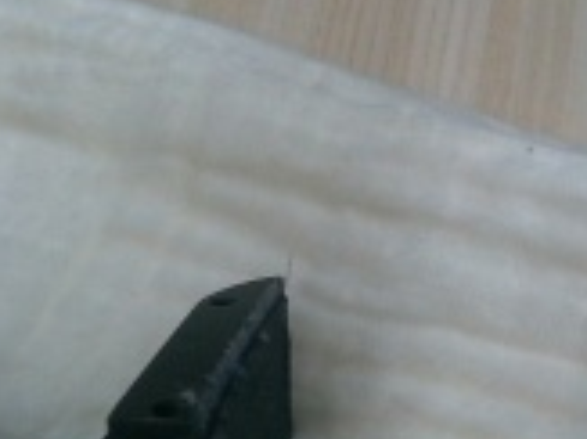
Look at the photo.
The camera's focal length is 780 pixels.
Distance of pixel column 405, row 196 from the lens?
10.1 centimeters
Distance of the cloth at column 30, row 217 from the lens?
11.0 centimeters
Distance of pixel column 55, row 167 from the lens?
11.4 centimeters
Distance of pixel column 376, row 358 from the lens?
9.3 centimeters
Distance of pixel column 106, row 347 from the lens?
9.9 centimeters
